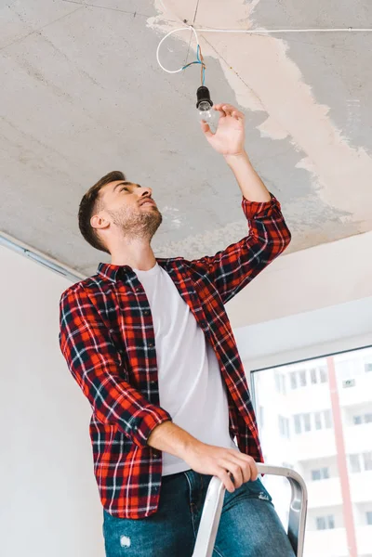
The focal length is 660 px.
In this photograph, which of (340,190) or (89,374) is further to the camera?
(340,190)

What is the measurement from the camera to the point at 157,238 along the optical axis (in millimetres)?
3336

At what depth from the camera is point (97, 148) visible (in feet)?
8.76

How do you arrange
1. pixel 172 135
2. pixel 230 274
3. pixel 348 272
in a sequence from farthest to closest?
pixel 348 272 → pixel 172 135 → pixel 230 274

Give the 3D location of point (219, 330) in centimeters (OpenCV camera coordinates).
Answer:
(8, 13, 159)

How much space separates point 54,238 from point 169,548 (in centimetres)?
224

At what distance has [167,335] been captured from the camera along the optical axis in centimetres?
153

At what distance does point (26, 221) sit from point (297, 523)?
2209 mm

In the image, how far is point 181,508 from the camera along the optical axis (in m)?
1.31

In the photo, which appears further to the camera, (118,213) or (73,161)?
(73,161)

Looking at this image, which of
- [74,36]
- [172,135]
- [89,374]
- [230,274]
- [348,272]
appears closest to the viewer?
[89,374]

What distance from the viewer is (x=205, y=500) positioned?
121 centimetres

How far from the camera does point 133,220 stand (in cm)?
181

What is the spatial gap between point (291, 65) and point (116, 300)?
1.20 metres

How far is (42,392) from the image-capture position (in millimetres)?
3080

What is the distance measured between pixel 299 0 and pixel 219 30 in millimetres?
268

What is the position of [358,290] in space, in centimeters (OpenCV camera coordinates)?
(82, 6, 313)

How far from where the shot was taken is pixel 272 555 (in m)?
1.21

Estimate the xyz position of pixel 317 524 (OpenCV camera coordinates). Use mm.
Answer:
(639, 1195, 3188)

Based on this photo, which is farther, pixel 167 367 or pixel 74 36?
pixel 74 36

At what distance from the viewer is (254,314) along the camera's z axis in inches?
133

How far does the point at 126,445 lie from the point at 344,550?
6.93ft

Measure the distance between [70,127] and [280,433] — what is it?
1.95 m
